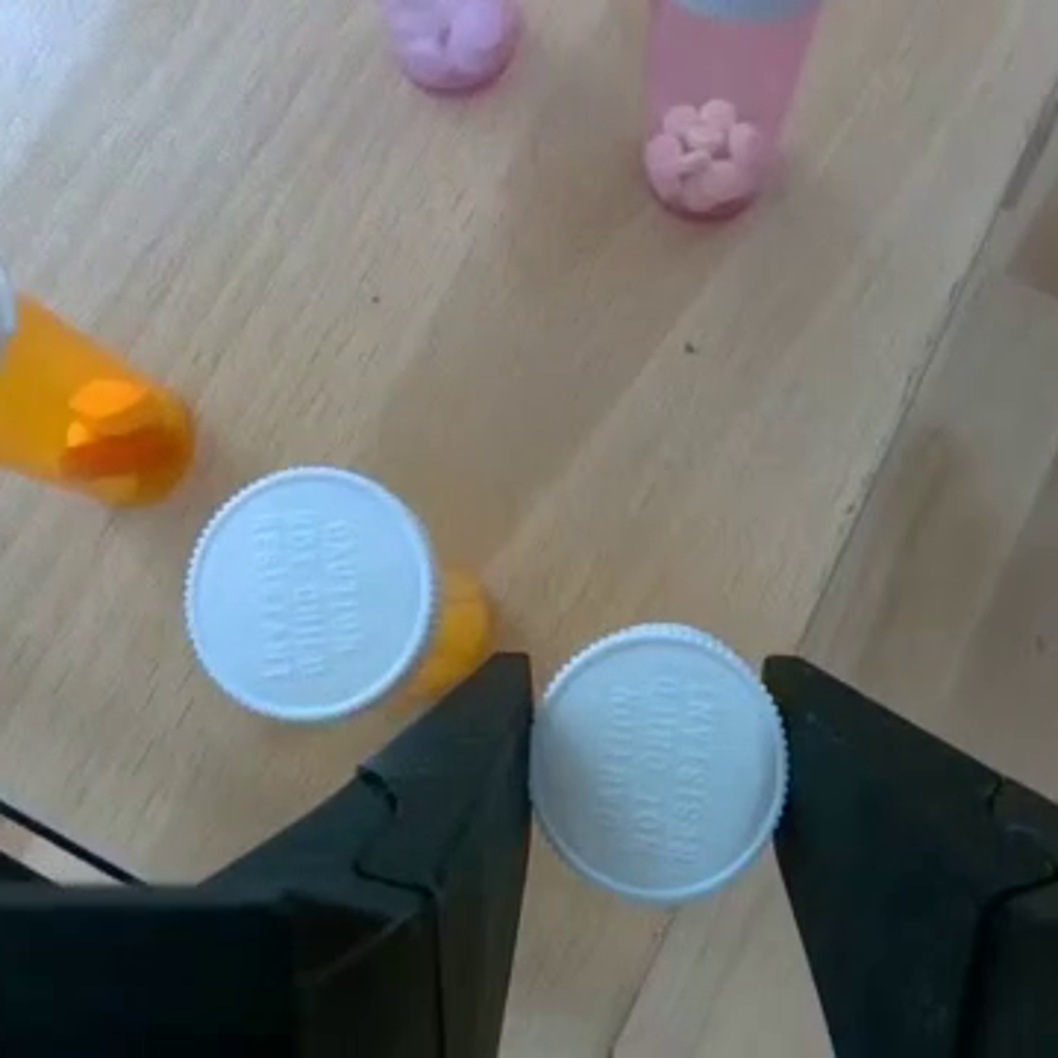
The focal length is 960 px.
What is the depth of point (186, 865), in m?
0.16
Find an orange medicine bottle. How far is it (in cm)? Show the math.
Position in the image: (656, 753)
Edge pixels: (658, 624), (658, 903)
Apparent size = 903 - 624 = 279 px
Real size: about 2.7 cm
Depth = focal length * real size / apparent size = 960 * 2.7 / 279 = 9.3 cm
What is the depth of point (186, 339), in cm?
16.8
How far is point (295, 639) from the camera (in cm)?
9.8
